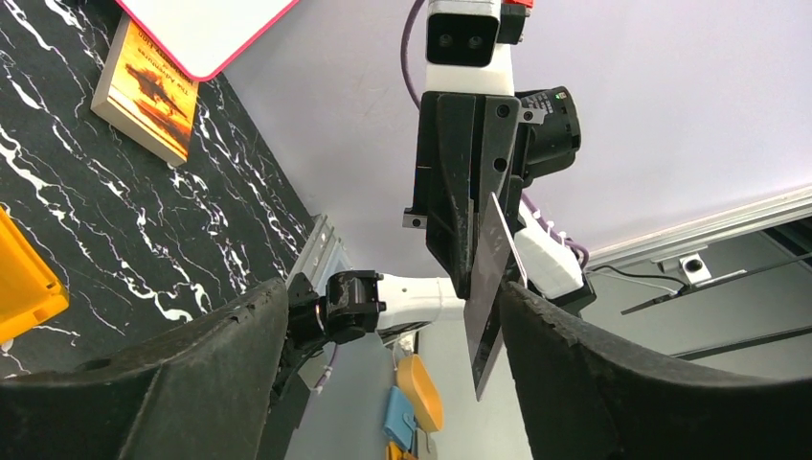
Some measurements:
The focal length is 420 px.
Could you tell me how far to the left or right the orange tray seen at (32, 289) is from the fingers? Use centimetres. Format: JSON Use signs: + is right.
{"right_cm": -25}
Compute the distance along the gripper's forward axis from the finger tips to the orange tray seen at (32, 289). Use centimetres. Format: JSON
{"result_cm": 7}
